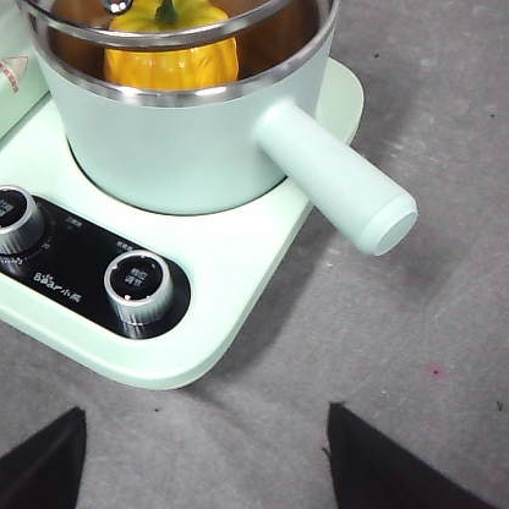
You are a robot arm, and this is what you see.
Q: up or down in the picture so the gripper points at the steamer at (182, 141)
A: Up.
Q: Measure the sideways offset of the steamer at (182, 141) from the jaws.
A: 11 mm to the left.
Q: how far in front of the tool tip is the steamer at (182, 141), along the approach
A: ~164 mm.
